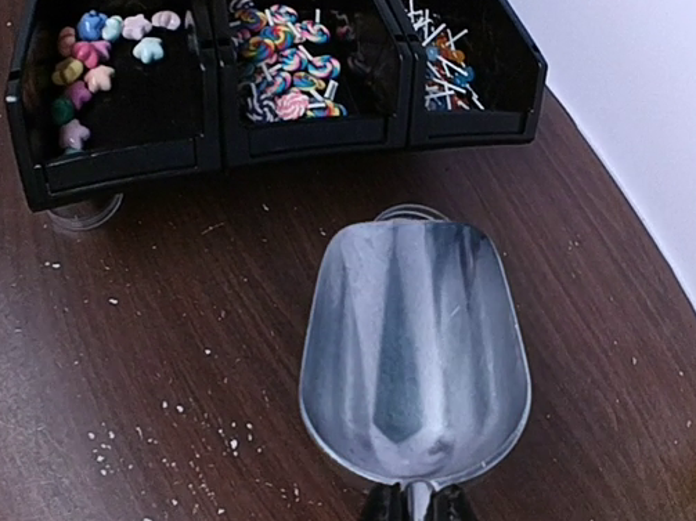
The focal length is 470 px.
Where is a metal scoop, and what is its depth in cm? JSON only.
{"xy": [414, 383], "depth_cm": 12.0}
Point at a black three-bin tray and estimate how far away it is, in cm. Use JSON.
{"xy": [172, 118], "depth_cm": 27.8}
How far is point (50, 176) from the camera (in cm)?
20.4
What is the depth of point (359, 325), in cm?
13.1
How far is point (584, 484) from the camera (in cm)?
35.1
